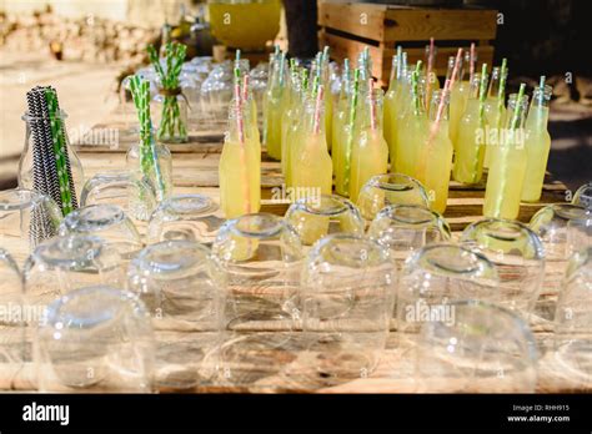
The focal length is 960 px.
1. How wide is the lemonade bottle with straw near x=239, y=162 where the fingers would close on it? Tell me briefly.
0.06 m wide.
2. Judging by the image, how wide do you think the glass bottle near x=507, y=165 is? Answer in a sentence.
I'd say 0.05 m.
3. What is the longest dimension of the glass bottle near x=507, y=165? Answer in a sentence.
It comes to about 0.18 m.
